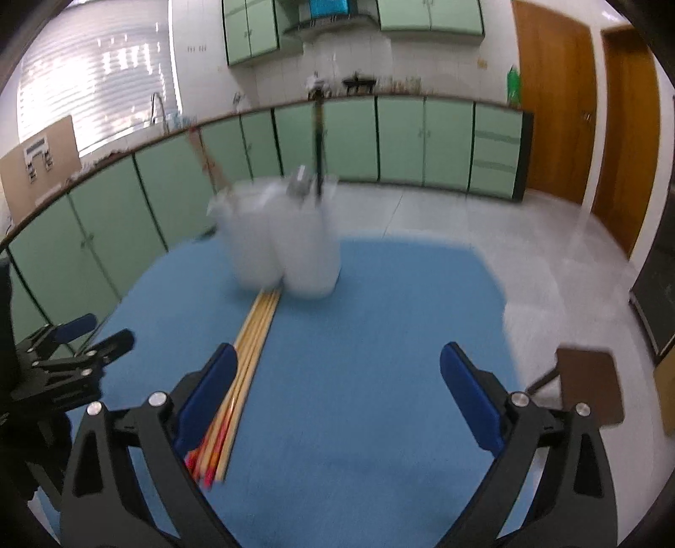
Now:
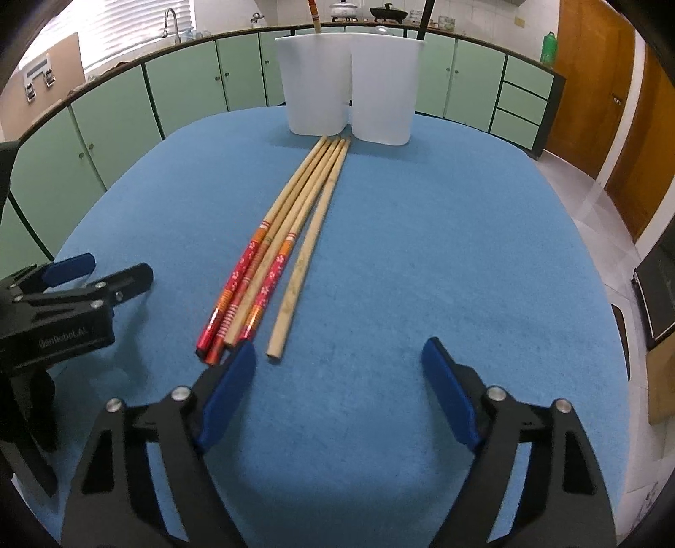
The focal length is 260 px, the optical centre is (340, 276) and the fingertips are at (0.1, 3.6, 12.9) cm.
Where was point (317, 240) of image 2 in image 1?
[242, 409]
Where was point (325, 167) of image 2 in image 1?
[255, 336]
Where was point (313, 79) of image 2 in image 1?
[241, 246]
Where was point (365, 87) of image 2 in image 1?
[284, 254]
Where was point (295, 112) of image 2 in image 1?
[236, 270]
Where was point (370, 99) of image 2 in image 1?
[290, 264]
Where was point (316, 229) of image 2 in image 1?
[243, 400]
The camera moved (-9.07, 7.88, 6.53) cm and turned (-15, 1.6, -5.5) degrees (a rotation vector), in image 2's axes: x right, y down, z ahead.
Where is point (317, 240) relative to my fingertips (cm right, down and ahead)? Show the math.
In image 1: (242, 409)
Lens distortion: too large to triangulate
Depth by eye ≈ 16.6 cm
Right of the camera = (x - centre x) · depth / focal length = (317 - 340) · 16.6 / 260 = -1.5 cm
Down from the camera = (y - centre y) · depth / focal length = (240 - 276) · 16.6 / 260 = -2.3 cm
From the fingertips = (right, down, depth) - fingertips = (-1.5, -2.3, 16.6) - (0.1, 3.6, 12.9) = (-1.6, -5.9, 3.7) cm
Between the fingers? no
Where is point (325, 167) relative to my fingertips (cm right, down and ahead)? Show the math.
In image 1: (255, 336)
Lens distortion: too large to triangulate
Depth by eye ≈ 21.0 cm
Right of the camera ≈ -1.3 cm
Down from the camera ≈ -9.4 cm
From the fingertips = (right, down, depth) - fingertips = (-1.3, -9.4, 21.0) - (0.1, 3.6, 12.9) = (-1.4, -13.0, 8.1) cm
Between the fingers? no
